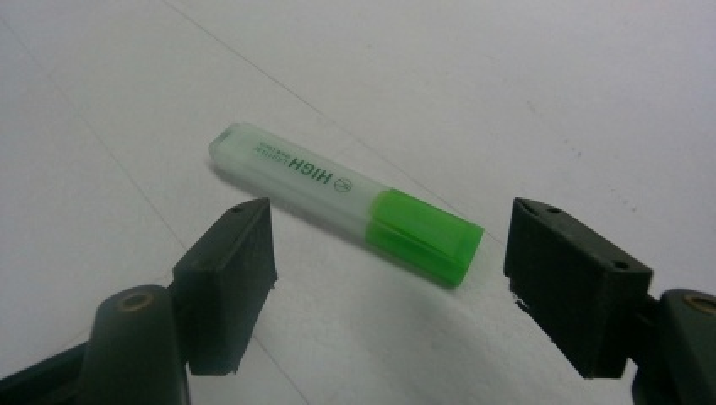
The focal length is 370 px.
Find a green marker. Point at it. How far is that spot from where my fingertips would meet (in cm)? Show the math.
Where the fingertips would meet: at (386, 230), depth ≈ 11.2 cm
Green marker: at (411, 230), depth ≈ 13.6 cm
Forward = object depth - fingertip depth = 13.6 - 11.2 = 2.4 cm
Right of the fingertips ≈ 1.1 cm
Down from the fingertips ≈ 0.2 cm
Distance = sqrt(forward^2 + right^2 + down^2) = sqrt(2.4^2 + 1.1^2 + 0.2^2) = 2.6 cm
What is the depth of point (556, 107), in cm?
20.1
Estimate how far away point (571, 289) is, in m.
0.075
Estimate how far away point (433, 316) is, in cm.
13.2
